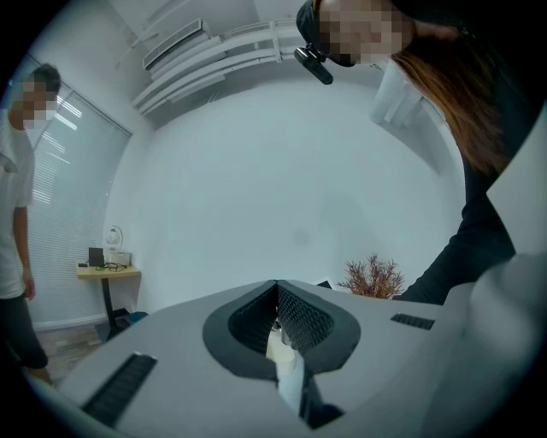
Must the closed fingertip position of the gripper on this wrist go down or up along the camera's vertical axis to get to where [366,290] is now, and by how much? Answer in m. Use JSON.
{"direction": "down", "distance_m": 0.202}

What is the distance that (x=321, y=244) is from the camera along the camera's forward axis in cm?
64.8

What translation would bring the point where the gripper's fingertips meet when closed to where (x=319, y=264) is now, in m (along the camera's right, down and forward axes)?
(0.223, 0.188, 0.519)

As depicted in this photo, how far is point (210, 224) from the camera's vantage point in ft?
2.600

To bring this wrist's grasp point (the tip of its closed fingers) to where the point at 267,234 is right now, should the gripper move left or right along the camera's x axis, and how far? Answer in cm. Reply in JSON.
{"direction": "left", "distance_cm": 5.0}

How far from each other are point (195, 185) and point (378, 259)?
130.4 cm

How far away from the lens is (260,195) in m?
0.767

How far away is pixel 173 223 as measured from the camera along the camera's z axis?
2.827 feet

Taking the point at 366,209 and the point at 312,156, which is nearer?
the point at 366,209

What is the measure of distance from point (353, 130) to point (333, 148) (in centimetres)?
26.3

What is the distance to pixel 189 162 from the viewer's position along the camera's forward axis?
96.4 centimetres

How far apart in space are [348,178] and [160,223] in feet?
4.795

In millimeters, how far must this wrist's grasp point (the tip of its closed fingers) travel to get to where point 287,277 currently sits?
596

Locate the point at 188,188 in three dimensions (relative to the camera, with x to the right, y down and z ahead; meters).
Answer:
(-0.681, -0.236, 0.897)

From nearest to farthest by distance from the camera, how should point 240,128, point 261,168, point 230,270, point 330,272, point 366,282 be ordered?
point 366,282 → point 330,272 → point 230,270 → point 261,168 → point 240,128

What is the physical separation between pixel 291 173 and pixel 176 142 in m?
1.343

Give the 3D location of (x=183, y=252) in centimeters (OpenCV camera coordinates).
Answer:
(-65.1, 24.6, 79.4)

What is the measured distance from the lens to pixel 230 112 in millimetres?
1017

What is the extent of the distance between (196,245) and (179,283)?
34.1cm

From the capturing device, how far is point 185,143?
1048mm

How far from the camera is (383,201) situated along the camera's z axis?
24.59 inches

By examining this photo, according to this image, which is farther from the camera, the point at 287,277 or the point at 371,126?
the point at 371,126

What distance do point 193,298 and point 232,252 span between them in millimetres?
459

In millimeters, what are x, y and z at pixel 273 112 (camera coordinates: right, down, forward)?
(-13, -897, 912)

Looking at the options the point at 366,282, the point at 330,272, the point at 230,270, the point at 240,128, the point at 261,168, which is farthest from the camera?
the point at 240,128

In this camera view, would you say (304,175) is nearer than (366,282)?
No

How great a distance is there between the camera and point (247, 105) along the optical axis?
996mm
